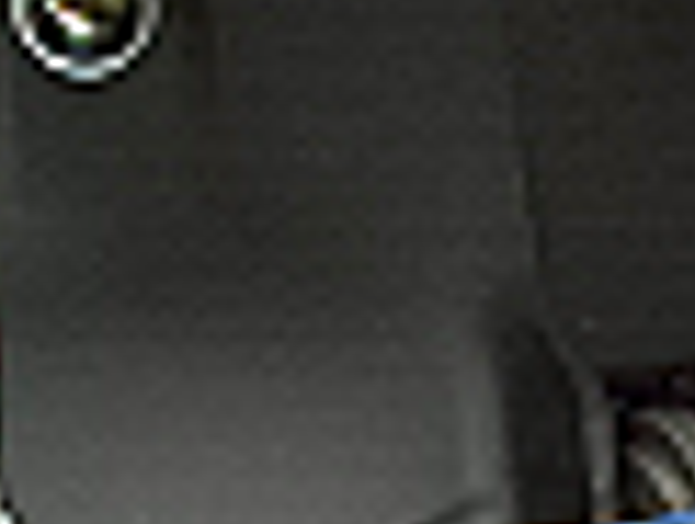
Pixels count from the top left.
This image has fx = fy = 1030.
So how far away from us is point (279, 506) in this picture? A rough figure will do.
Roughly 39 cm
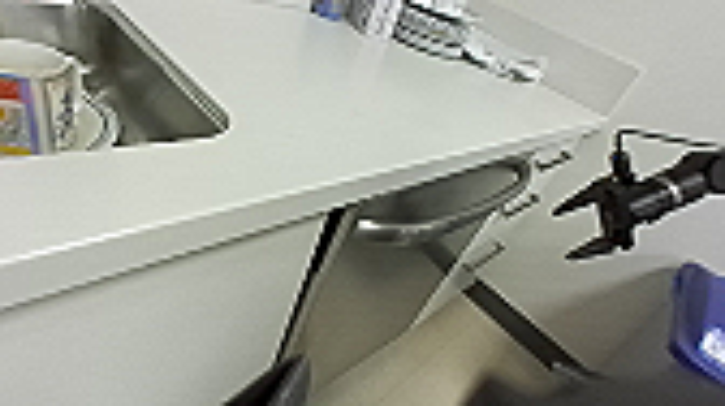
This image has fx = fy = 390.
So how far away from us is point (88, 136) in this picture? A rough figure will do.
Roughly 55 cm
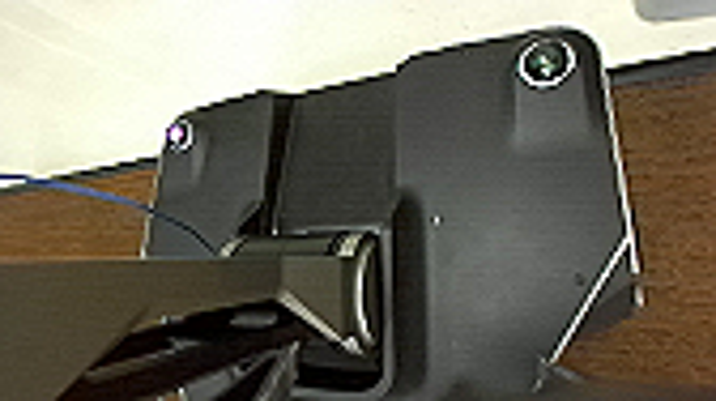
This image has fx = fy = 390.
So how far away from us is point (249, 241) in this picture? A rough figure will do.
Roughly 43 cm
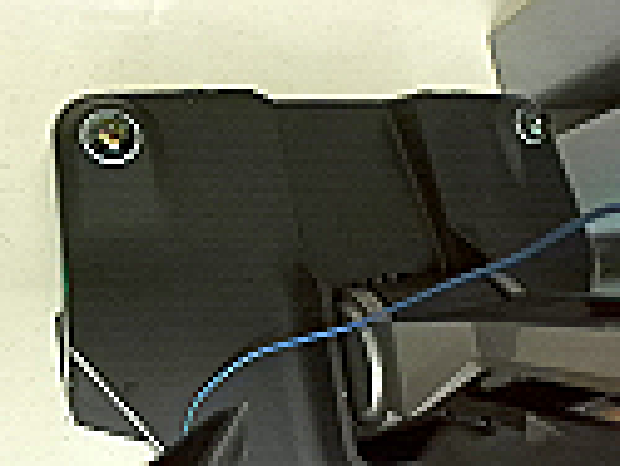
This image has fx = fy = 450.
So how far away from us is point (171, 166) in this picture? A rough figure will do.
Roughly 45 cm
